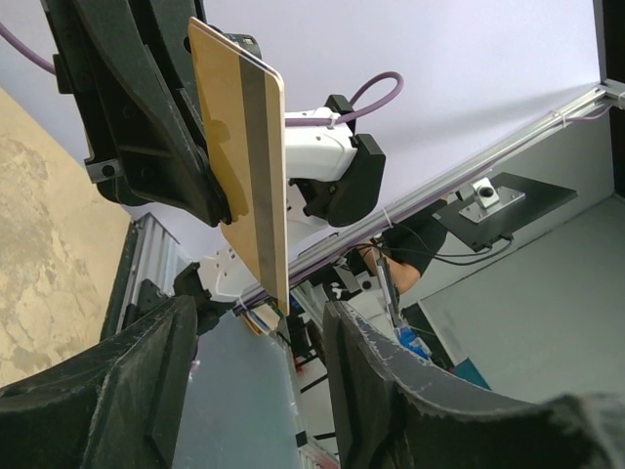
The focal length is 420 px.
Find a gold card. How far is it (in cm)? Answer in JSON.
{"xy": [238, 82], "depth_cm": 10.8}
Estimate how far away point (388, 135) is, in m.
0.860
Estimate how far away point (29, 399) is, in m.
0.063
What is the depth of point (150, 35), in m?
0.183
